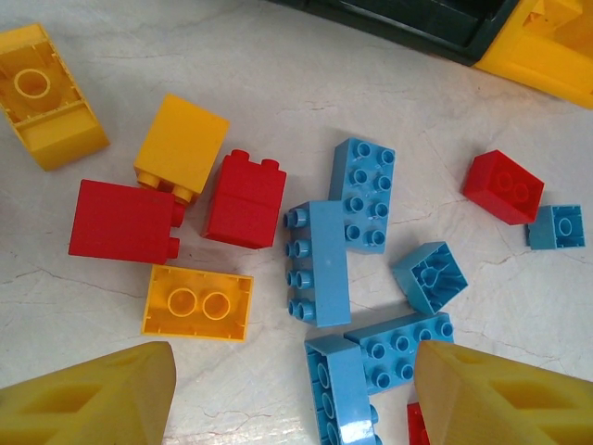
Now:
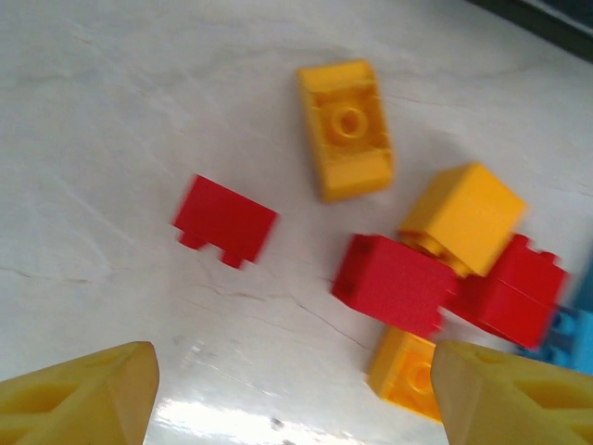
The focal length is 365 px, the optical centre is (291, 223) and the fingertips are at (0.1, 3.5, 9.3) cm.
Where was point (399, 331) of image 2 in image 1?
[145, 266]
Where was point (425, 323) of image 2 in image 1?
[160, 250]
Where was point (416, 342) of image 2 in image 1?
[167, 272]
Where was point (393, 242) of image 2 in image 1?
[103, 183]
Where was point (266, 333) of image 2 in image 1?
[23, 313]
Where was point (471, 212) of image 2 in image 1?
[175, 139]
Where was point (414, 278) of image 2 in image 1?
[133, 211]
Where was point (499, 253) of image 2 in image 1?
[221, 171]
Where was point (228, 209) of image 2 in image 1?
out of view
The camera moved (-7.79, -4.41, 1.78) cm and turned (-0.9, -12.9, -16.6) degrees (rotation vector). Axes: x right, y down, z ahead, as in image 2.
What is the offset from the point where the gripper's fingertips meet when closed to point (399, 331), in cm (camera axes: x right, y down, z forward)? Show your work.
Same point in image 1: (145, 266)
Lens distortion: small
Without the rotation = (145, 266) rotated by (0.9, 12.9, 16.6) degrees = (228, 228)
Disparity in x = 228 − 399 = -171 px
Pixels from centre = 228 − 291 = -63 px
Depth = (focal length × move right − pixels from centre × move ahead) / disparity = (365 × (-7.79) − (-63) × 1.78) / (-171) = (-2843.35 − (-112.14)) / (-171) = -2731.21 / (-171) = 16.0 cm
Right of the camera = (x − centre x) × depth / focal length = (399 − 291) × 16.0 / 365 = 4.7 cm
Down from the camera = (y − centre y) × depth / focal length = (331 − 223) × 16.0 / 365 = 4.7 cm
Offset = (right, down, depth) − fingertips = (4.7, 4.7, 16.0) − (0.1, 3.5, 9.3) = (4.6, 1.2, 6.7) cm
Between the fingers? no
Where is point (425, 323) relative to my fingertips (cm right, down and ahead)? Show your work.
Same point in image 1: (160, 250)
Lens distortion: small
Without the rotation = (160, 250) rotated by (0.9, 12.9, 16.6) degrees = (245, 218)
Disparity in x = 245 − 425 = -180 px
Pixels from centre = 245 − 291 = -46 px
Depth = (focal length × move right − pixels from centre × move ahead) / disparity = (365 × (-7.79) − (-46) × 1.78) / (-180) = (-2843.35 − (-81.88)) / (-180) = -2761.47 / (-180) = 15.3 cm
Right of the camera = (x − centre x) × depth / focal length = (425 − 291) × 15.3 / 365 = 5.6 cm
Down from the camera = (y − centre y) × depth / focal length = (323 − 223) × 15.3 / 365 = 4.2 cm
Offset = (right, down, depth) − fingertips = (5.6, 4.2, 15.3) − (0.1, 3.5, 9.3) = (5.5, 0.7, 6.0) cm
Between the fingers? no
